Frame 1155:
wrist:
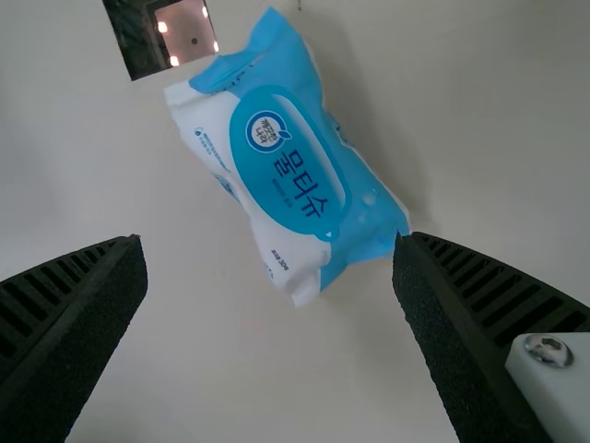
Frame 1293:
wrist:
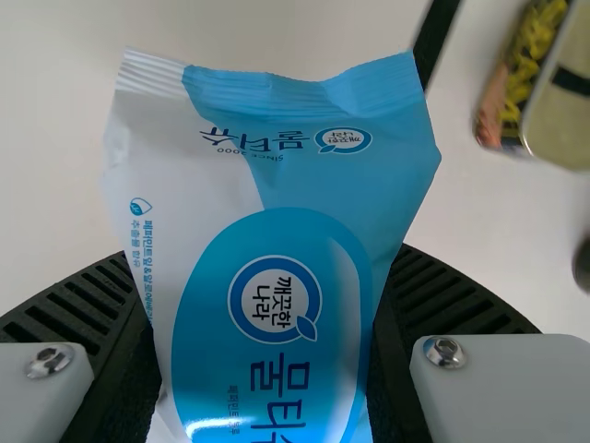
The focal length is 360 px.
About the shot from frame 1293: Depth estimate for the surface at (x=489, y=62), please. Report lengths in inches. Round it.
9 in
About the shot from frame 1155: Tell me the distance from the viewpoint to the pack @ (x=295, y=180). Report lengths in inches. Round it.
7 in
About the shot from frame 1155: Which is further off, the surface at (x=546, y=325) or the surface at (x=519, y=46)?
the surface at (x=519, y=46)
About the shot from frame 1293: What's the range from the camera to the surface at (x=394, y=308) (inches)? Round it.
3 in
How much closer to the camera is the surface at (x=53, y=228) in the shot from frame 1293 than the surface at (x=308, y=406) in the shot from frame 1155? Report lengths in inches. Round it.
2 in
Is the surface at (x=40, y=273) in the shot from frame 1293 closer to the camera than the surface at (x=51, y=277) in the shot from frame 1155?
no
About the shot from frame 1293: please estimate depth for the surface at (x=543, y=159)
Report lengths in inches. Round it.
8 in
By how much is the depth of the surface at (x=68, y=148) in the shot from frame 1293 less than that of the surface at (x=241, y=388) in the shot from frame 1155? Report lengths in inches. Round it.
2 in
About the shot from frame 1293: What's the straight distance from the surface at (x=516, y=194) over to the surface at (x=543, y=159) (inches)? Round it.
2 in
